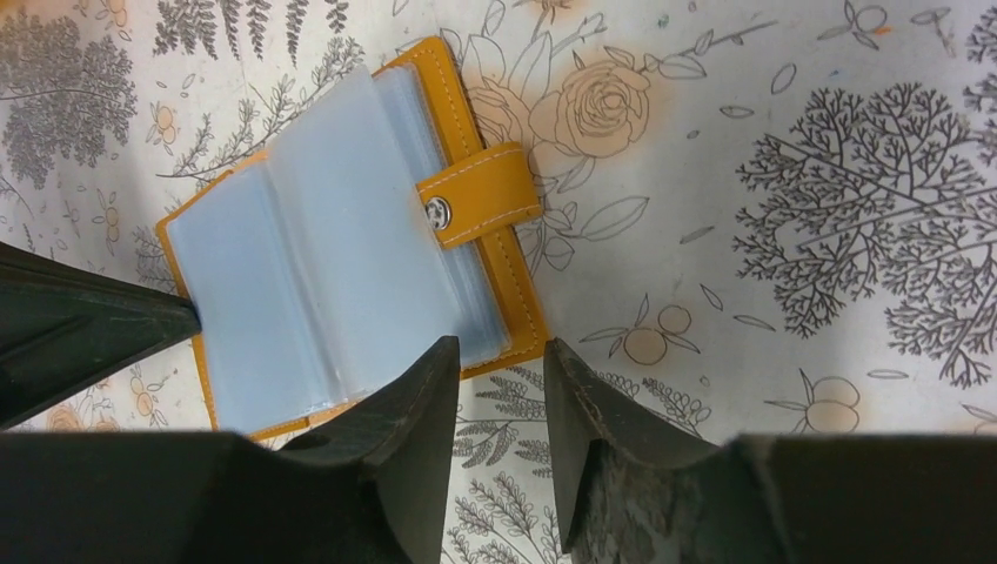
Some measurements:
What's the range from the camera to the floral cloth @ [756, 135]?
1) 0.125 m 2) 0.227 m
1
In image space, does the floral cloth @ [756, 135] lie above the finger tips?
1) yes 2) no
1
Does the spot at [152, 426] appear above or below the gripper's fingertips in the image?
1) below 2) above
1
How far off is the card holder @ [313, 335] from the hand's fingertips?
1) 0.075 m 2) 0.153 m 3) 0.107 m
1
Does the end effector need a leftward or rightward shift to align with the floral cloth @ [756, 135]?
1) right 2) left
1
